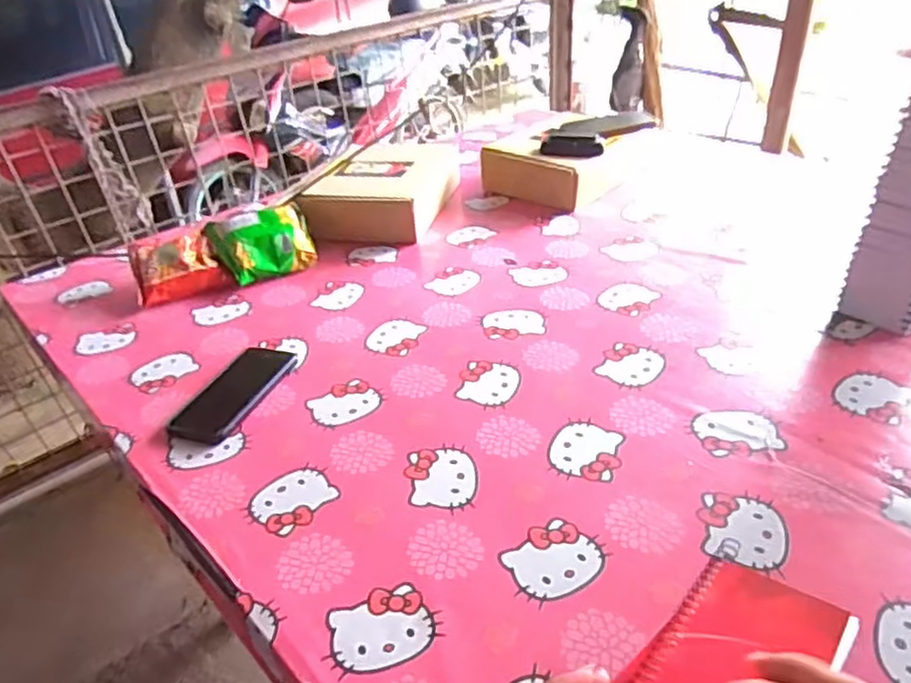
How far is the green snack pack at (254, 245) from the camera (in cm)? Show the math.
Opposite edges: (213, 254), (307, 230)
True span parallel to the image plane: about 15.0 cm
Span in the image = sqrt((307 - 213)^2 + (254 - 230)^2) = 97 px
Focal length: about 660 px
Depth = focal length * true span / span in the image = 660 * 15.0 / 97 = 102.1 cm
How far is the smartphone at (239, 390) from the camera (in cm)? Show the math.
Opposite edges: (186, 442), (280, 349)
True span parallel to the image plane: about 15.4 cm
Span in the image = sqrt((280 - 186)^2 + (442 - 349)^2) = 132 px
Depth = focal length * true span / span in the image = 660 * 15.4 / 132 = 77.0 cm
